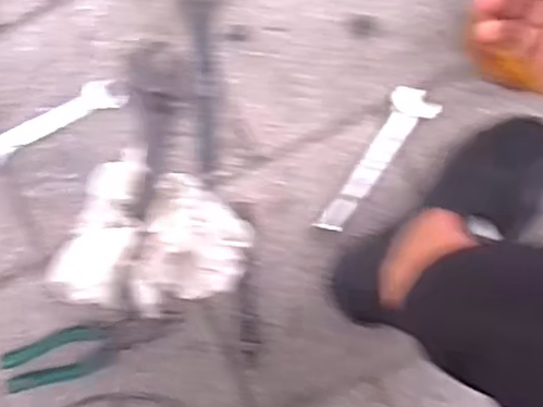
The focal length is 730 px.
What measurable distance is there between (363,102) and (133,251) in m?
0.286

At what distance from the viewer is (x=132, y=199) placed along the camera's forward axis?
0.772 m

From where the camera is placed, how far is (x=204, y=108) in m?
0.787

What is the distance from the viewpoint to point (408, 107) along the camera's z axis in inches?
32.53

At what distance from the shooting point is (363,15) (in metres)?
0.801

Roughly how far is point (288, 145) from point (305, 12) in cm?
14.0

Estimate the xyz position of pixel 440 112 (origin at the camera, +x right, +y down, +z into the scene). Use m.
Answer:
(0.164, -0.098, 0.832)

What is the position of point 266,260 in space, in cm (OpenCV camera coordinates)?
(-1.2, 6.0, 83.4)

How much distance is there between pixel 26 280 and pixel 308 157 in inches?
13.13

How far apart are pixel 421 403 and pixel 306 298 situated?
156 mm

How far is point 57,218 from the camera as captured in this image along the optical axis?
77.2 centimetres

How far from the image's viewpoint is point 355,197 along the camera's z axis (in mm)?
824

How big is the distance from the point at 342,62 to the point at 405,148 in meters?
0.110

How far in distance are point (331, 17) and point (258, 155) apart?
6.36 inches

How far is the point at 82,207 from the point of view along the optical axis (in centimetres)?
77.2

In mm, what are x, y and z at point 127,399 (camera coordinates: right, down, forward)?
(-156, 210, 798)

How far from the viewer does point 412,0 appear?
80.7 cm

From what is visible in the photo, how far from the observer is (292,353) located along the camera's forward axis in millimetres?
851
